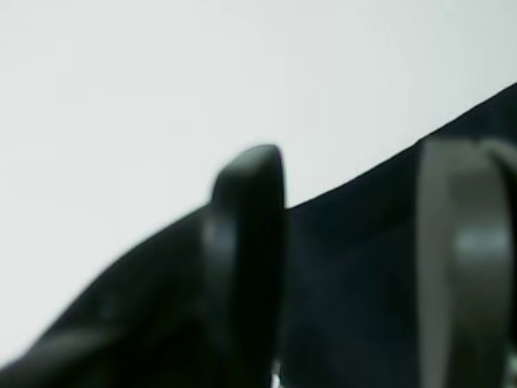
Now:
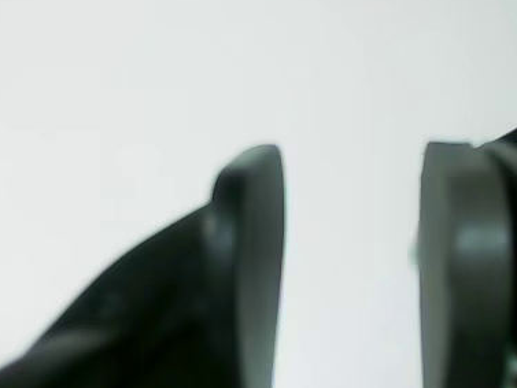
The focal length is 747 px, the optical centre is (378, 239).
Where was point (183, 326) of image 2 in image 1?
on the gripper
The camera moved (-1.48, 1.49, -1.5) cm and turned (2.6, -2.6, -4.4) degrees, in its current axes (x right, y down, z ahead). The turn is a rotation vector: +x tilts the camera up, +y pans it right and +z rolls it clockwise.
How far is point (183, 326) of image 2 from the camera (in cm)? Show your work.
In image 1: it moves with the camera, so can't triangulate
Estimated depth ≈ 8.7 cm
